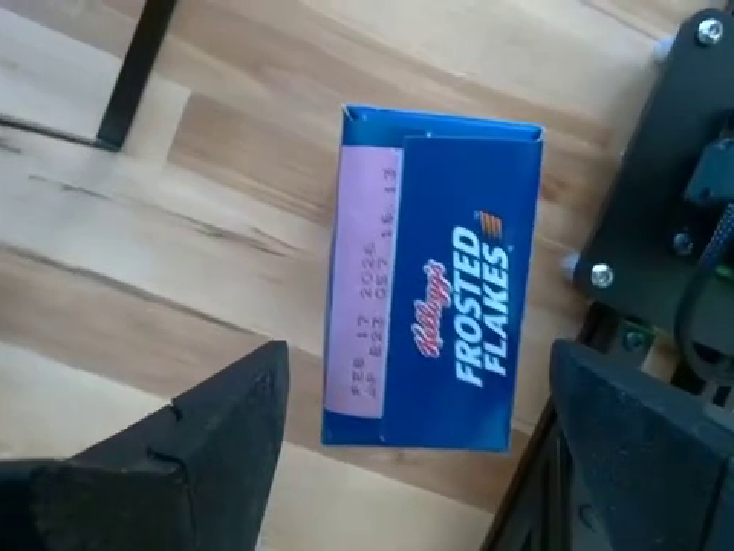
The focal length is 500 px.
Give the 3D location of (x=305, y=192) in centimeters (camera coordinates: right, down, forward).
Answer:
(-2.6, -3.6, 21.4)

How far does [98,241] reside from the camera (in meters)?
0.212

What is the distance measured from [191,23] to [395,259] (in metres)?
0.163

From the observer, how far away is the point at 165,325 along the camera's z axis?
218 millimetres

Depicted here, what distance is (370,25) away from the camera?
20.6cm

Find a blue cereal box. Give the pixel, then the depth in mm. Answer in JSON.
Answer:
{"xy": [436, 337], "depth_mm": 99}

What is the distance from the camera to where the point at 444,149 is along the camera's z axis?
0.096m

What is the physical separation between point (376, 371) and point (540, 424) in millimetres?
161

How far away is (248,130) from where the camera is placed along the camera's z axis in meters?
0.209

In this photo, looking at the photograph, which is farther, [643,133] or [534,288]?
[534,288]

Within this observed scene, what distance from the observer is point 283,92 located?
0.208 metres

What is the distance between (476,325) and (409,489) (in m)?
0.164

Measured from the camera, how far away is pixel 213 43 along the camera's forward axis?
0.670 feet

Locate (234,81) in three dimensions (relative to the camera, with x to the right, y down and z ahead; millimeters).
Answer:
(-55, -80, 207)

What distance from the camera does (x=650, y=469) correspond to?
7.2 cm

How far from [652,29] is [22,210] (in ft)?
0.917

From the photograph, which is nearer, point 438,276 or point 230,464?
point 230,464

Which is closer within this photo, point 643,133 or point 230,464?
point 230,464
